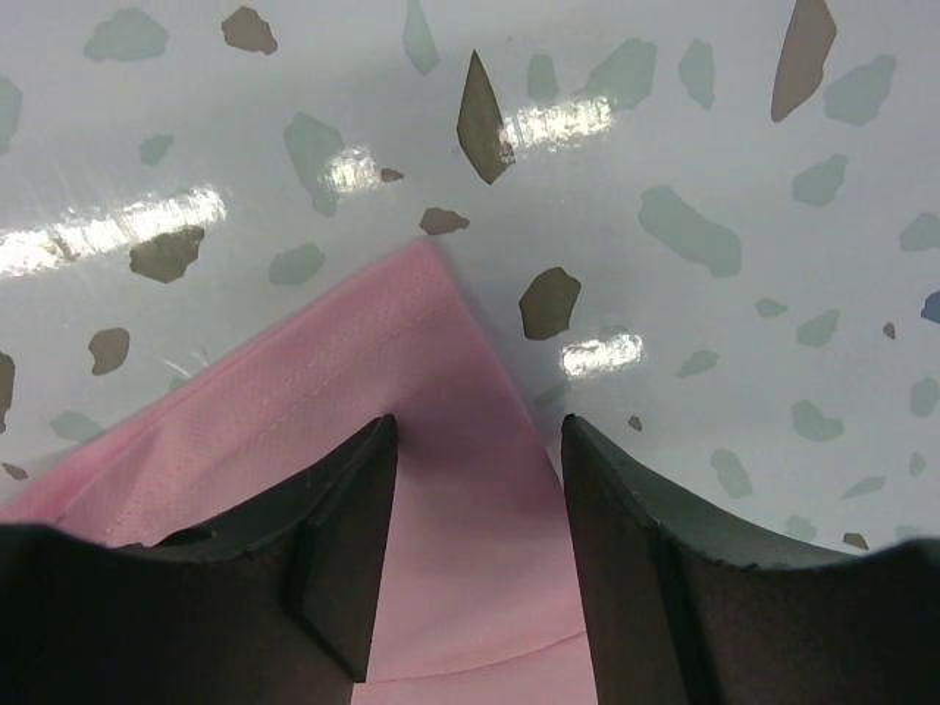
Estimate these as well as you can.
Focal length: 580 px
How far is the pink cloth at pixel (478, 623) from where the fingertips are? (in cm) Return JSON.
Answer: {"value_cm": 6.6}
